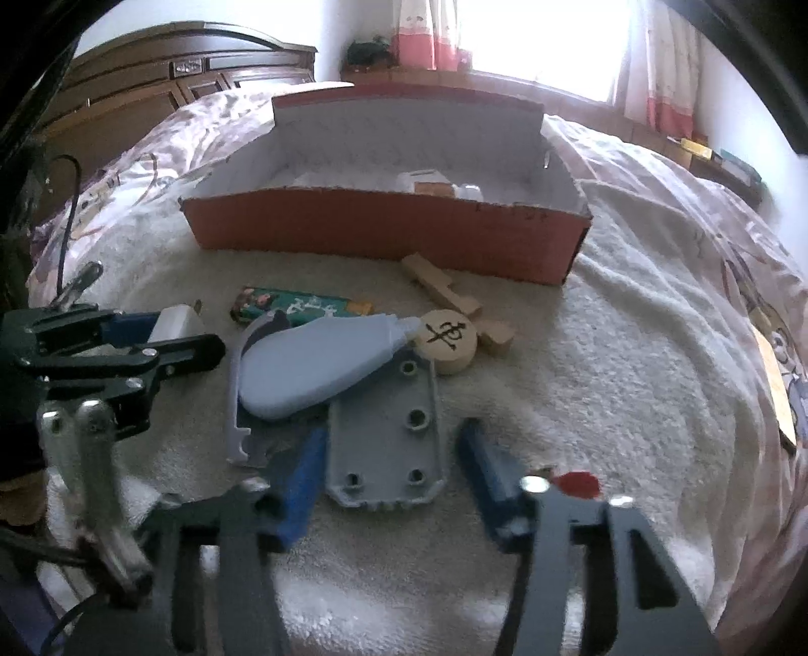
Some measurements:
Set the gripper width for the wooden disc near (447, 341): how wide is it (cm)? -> approximately 3.1 cm
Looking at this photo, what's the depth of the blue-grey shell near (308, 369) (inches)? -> approximately 4.7 in
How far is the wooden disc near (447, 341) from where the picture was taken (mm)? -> approximately 136 mm
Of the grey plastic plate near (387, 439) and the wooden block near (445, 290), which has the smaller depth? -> the grey plastic plate
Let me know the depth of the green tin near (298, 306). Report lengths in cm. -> approximately 15.3 cm
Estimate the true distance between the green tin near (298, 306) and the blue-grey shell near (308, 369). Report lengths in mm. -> approximately 47 mm
